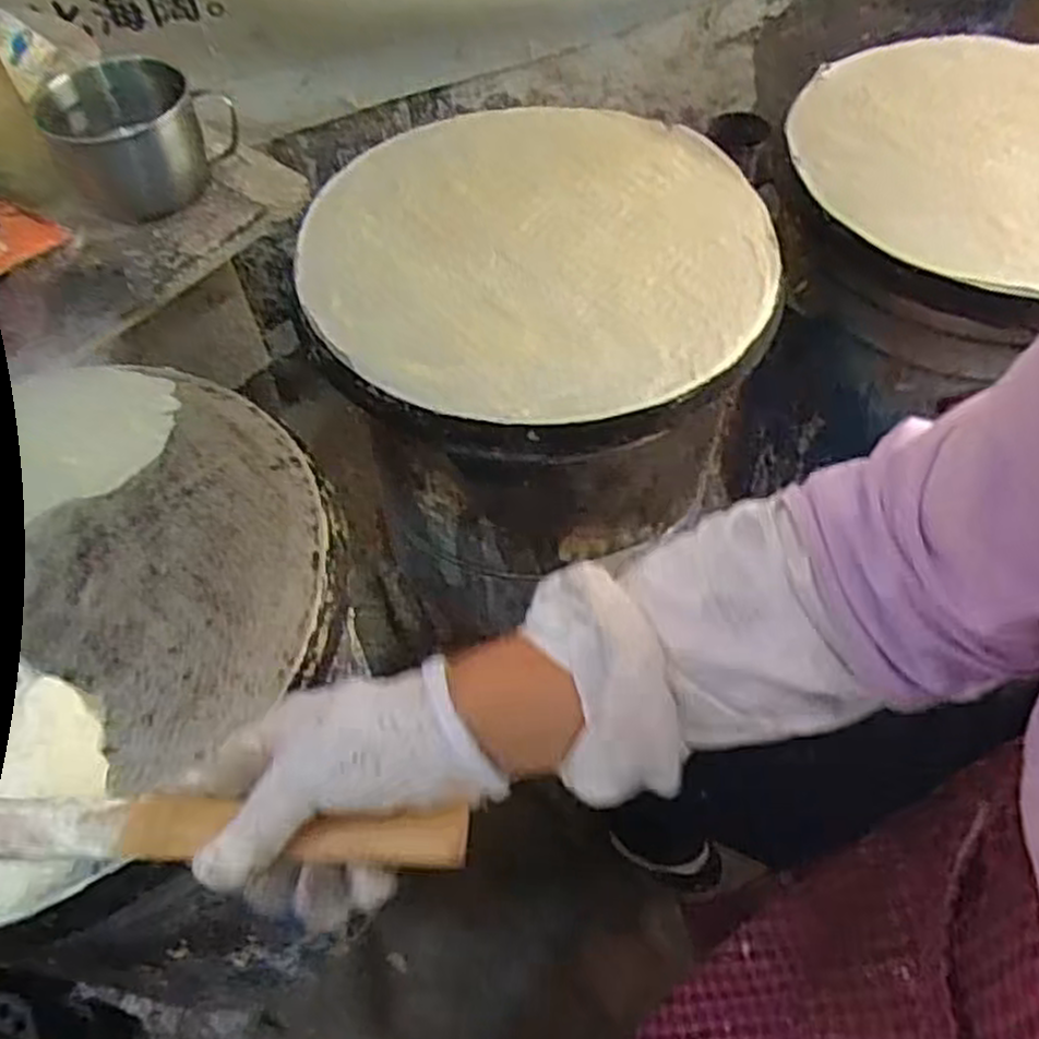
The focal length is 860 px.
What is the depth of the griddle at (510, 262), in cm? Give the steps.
Endpoints: (294, 283), (782, 283)
Actual size ≈ 39.8 cm
Size in the image = 782 - 294 = 488 px
Distance from the camera = focal length * actual size / size in the image = 860 * 39.8 / 488 = 70.1 cm
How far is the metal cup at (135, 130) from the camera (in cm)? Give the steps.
Endpoints: (34, 119), (237, 119)
Actual size ≈ 19.9 cm
Size in the image = 237 - 34 = 203 px
Distance from the camera = focal length * actual size / size in the image = 860 * 19.9 / 203 = 84.3 cm
